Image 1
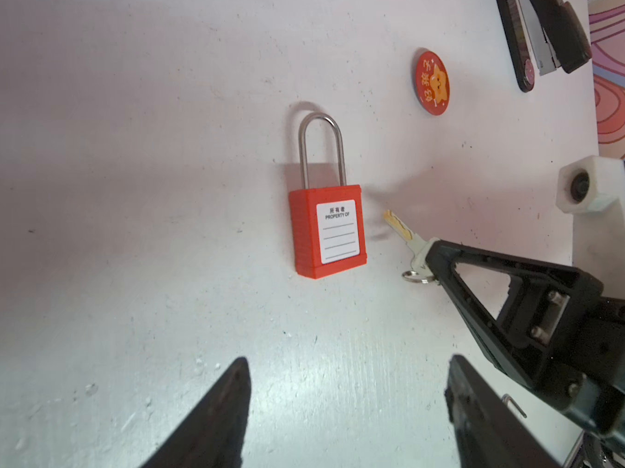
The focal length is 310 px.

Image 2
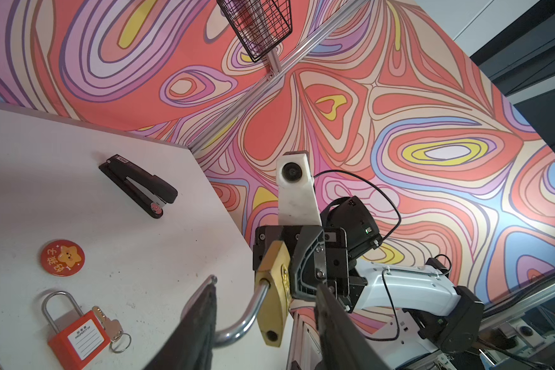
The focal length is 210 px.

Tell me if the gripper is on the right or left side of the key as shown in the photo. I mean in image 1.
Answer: left
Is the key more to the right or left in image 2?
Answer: left
